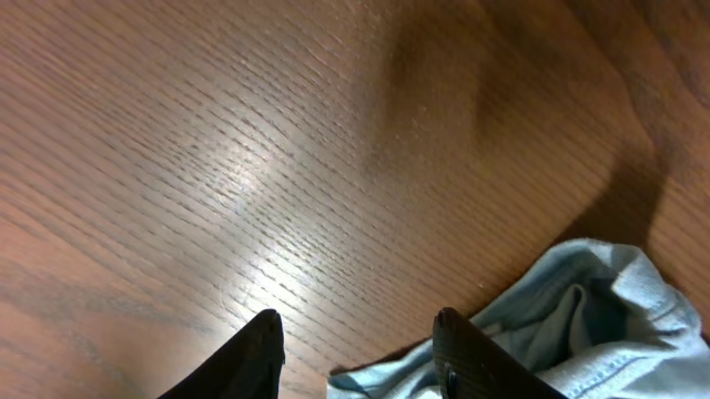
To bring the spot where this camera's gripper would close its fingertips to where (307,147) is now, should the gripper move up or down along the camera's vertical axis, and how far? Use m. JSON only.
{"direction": "up", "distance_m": 0.054}

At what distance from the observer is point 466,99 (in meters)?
0.132

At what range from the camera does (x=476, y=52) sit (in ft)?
0.412

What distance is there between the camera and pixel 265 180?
14.6 centimetres

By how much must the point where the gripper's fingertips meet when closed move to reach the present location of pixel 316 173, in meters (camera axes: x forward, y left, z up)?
(0.049, 0.016, 0.044)

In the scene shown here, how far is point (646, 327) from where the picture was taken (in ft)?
0.490

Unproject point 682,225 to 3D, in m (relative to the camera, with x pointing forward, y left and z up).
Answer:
(0.148, -0.135, -0.011)

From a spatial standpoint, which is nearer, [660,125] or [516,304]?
[660,125]

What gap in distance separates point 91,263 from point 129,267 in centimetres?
1.8

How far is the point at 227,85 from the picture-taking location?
0.434 feet

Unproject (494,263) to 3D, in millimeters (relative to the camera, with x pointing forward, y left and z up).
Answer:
(158, -60, -28)

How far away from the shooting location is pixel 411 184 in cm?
14.5

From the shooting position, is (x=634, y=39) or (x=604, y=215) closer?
(x=634, y=39)

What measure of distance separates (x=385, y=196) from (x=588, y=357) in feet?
0.354

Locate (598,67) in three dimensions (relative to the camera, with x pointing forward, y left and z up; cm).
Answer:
(12.6, -8.5, 4.7)

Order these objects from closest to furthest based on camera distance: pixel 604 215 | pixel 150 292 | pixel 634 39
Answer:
pixel 634 39 < pixel 604 215 < pixel 150 292

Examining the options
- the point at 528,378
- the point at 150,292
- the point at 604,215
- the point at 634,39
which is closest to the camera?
the point at 528,378

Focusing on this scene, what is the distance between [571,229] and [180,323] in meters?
0.186

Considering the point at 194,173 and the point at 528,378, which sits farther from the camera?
the point at 194,173

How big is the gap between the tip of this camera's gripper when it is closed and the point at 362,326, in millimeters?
83

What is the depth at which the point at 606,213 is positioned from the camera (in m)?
0.147

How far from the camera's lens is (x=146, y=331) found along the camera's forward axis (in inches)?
7.04

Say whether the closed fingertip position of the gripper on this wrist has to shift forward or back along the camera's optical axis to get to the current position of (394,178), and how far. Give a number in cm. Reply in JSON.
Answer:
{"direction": "forward", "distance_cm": 4.9}

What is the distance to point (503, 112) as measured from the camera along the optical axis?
0.437 ft

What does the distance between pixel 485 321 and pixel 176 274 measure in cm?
14.5

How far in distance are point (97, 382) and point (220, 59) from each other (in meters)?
0.188

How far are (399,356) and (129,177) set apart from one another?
149 mm
